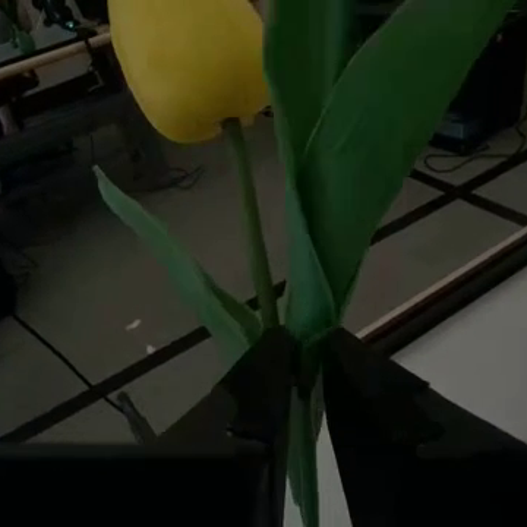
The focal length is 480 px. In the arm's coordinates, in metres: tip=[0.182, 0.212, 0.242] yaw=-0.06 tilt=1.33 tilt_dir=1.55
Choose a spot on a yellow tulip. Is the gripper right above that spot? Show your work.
Yellow tulip: pixel (189, 66)
Spot straight below the gripper: (308, 350)
Offset right in the image ≈ -0.018 m
Offset up in the image ≈ 0.036 m
Image right, in the arm's axes = (cos(yaw), sin(yaw)) = (cos(-0.06), sin(-0.06)) = (0.998, -0.060)
Image up, in the arm's axes = (-sin(yaw), cos(yaw)) = (0.060, 0.998)
Move = offset right · image right + offset up · image up = -0.018 · (0.998, -0.060) + 0.036 · (0.060, 0.998) = (-0.016, 0.037) m
Target = tip + move = (0.182, 0.212) + (-0.016, 0.037) = (0.166, 0.249) m
Length of the move = √((-0.016)² + 0.037²) = 0.040 m
Lined up (within 0.02 m)? 0.040 ≥ 0.02, so no
